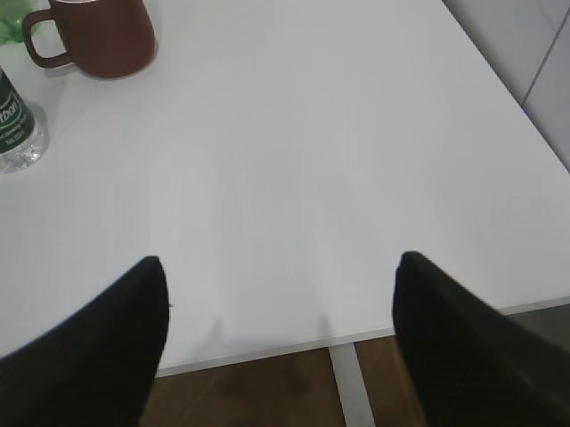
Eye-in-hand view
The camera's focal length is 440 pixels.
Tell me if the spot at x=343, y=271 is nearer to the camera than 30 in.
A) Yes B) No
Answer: A
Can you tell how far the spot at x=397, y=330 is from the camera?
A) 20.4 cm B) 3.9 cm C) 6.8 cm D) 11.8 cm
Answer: D
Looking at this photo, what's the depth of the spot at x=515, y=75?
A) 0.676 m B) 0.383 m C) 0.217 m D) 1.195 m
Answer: B
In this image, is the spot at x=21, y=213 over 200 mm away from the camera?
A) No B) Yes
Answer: B
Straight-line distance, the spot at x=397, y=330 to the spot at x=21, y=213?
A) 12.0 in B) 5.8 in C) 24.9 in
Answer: A
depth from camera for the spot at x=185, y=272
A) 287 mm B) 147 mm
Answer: A
